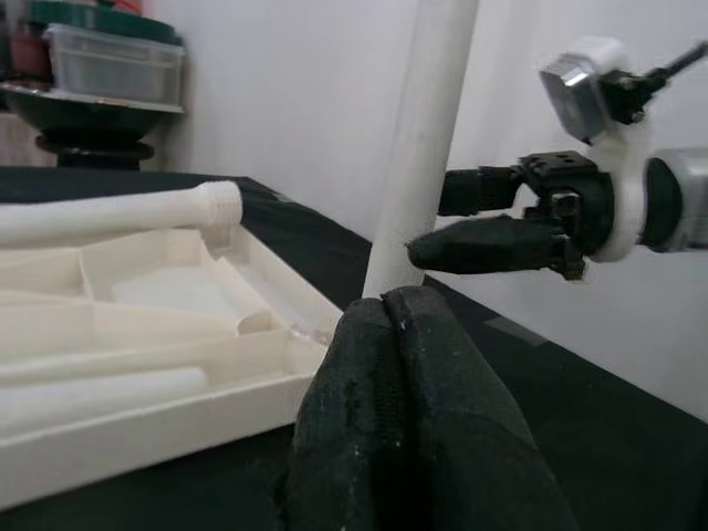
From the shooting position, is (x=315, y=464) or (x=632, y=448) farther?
(x=632, y=448)

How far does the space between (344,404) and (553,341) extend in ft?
1.516

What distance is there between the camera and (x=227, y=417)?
241 millimetres

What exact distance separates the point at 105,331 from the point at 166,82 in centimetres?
94.3

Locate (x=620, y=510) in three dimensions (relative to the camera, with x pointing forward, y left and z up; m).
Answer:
(0.283, -0.161, -0.154)

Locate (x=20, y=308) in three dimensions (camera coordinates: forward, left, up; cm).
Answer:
(28.4, 21.5, -2.8)

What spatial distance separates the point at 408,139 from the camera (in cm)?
24.6

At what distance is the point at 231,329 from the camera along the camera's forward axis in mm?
314

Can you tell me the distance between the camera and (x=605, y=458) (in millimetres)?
326

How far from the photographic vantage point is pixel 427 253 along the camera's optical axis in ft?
0.749

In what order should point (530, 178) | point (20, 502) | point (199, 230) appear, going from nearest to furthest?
point (20, 502), point (530, 178), point (199, 230)

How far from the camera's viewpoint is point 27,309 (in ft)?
0.930

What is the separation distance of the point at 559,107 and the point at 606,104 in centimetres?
2.9

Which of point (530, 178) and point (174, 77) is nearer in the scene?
point (530, 178)

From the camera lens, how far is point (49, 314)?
0.287 meters

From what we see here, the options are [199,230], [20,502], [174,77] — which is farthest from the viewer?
[174,77]

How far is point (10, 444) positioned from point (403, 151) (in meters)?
0.225

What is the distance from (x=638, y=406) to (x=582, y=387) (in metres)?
0.046

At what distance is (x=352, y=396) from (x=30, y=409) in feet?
0.777

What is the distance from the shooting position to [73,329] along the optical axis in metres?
0.293

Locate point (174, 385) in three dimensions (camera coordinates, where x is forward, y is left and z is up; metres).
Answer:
(0.258, 0.107, -0.069)

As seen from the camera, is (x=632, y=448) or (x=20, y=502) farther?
(x=632, y=448)

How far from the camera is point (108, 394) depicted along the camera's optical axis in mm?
243
